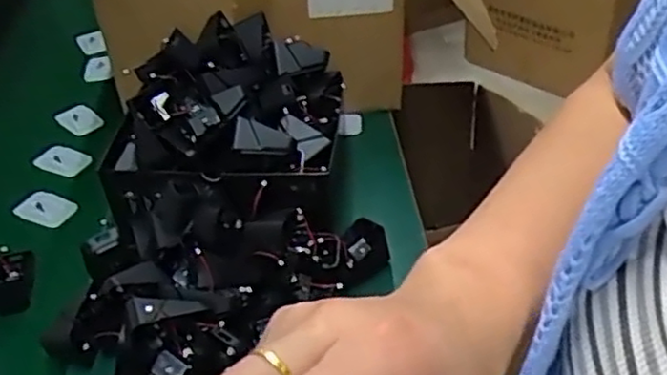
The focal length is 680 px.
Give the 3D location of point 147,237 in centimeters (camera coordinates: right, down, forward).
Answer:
(-18.8, 5.0, 69.0)

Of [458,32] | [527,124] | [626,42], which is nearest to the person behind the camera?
[626,42]

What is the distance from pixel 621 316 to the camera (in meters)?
0.22

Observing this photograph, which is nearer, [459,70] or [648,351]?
[648,351]

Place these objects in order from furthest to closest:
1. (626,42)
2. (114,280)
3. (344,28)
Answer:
1. (344,28)
2. (114,280)
3. (626,42)

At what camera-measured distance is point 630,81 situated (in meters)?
0.31

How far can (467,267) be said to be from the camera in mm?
260

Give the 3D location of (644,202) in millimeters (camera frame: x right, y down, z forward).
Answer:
(97, 5, 214)

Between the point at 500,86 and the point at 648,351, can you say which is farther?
the point at 500,86

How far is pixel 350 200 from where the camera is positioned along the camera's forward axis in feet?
2.76

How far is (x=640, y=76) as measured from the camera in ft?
0.99

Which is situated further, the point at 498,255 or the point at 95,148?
the point at 95,148

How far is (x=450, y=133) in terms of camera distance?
4.267 feet

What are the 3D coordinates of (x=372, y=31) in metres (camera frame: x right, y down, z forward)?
(0.051, -0.203, 0.884)

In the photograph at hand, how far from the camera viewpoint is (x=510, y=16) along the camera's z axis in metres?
2.20

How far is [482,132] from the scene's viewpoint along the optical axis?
133.2cm

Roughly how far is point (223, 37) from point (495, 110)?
27.41 inches

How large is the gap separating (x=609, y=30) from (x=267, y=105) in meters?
1.79

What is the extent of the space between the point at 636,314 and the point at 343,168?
25.70 inches

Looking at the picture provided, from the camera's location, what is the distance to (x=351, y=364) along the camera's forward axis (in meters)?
0.18

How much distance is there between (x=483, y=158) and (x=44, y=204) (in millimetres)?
843

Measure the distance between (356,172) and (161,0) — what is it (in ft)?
1.02

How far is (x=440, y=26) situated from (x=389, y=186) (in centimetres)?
190.8
